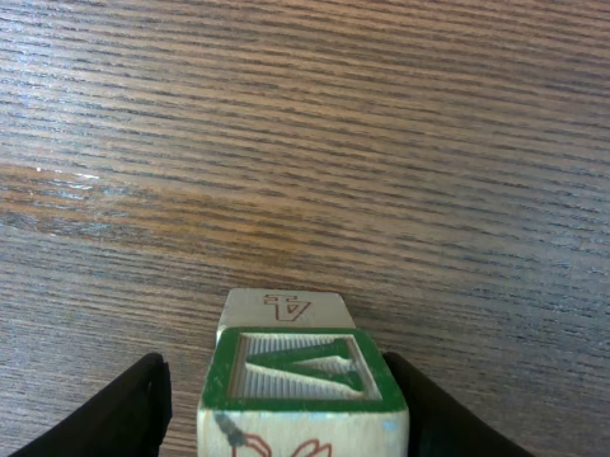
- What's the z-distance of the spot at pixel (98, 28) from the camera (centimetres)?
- 10 centimetres
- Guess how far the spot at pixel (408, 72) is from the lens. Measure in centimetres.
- 11 centimetres
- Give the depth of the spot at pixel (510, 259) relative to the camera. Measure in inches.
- 5 inches
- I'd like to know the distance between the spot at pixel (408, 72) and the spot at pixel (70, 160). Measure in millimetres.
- 93 millimetres
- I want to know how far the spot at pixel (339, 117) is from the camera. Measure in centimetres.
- 11 centimetres
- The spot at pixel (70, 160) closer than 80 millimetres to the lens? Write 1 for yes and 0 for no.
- 0
